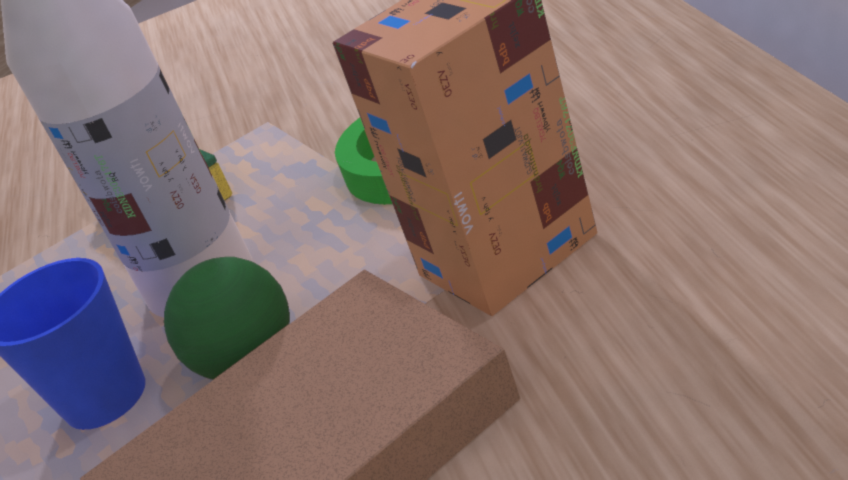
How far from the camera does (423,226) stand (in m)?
0.589

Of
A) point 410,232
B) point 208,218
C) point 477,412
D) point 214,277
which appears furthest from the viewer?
point 208,218

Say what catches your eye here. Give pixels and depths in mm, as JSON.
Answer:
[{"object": "ball", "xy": [223, 313], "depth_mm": 562}, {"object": "cup", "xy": [75, 351], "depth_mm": 571}]

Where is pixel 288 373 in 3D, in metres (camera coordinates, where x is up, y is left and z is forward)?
(-0.069, 0.070, 0.540)

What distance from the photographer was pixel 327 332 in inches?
21.98

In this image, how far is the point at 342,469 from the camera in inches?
18.70

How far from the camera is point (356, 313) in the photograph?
22.22 inches

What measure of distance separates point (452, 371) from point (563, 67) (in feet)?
1.184

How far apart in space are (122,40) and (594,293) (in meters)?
0.299

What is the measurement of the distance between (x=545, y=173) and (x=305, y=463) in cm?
20.7

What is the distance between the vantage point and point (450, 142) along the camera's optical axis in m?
0.526

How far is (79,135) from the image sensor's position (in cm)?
59.6

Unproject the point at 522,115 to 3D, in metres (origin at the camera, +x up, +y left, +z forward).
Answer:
(0.066, -0.052, 0.551)

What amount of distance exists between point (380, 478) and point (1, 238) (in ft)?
1.608

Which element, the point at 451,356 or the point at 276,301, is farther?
the point at 276,301

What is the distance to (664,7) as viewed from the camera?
0.826m

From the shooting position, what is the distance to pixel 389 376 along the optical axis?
20.32 inches
